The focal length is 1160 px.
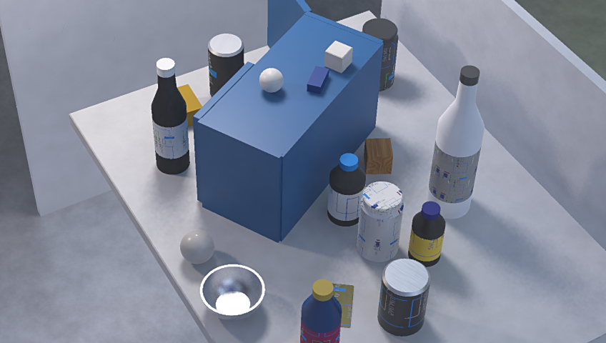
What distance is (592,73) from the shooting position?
190.5 centimetres

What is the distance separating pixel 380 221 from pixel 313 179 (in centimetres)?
17.5

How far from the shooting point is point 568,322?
1.85 meters

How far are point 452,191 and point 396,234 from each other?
0.14 metres

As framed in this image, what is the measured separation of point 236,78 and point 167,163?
0.703ft

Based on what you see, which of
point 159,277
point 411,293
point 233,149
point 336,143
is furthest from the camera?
point 159,277

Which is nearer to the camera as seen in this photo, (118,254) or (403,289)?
(403,289)

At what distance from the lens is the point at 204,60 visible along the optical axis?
2743 mm

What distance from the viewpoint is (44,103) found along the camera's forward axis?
2.58m

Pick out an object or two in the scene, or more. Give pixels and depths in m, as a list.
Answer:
- jar (379, 221): 1.848 m
- block (338, 56): 1.930 m

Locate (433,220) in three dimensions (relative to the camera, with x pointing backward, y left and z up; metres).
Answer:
(-1.858, -0.209, -0.078)

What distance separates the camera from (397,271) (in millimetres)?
1770

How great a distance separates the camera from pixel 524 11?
79.36 inches

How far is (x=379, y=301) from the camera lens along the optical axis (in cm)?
181.7

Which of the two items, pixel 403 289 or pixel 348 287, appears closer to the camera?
pixel 403 289

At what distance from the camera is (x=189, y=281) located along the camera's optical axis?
6.188 ft

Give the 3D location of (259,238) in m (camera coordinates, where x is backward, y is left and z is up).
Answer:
(-1.956, 0.074, -0.113)

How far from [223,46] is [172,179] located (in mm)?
266
